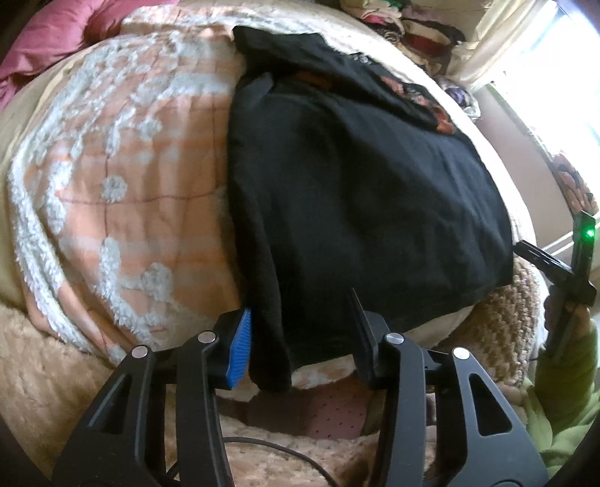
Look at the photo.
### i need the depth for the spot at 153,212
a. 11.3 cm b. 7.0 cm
a. 11.3 cm

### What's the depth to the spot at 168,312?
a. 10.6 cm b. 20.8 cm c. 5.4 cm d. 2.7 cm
a. 10.6 cm

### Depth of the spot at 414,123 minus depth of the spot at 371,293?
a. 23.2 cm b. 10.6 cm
b. 10.6 cm

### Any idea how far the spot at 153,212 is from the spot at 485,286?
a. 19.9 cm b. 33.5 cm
b. 33.5 cm

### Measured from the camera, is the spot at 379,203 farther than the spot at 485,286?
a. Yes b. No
b. No

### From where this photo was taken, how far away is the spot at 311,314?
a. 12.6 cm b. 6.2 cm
a. 12.6 cm

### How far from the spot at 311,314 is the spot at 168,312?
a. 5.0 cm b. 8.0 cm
b. 8.0 cm

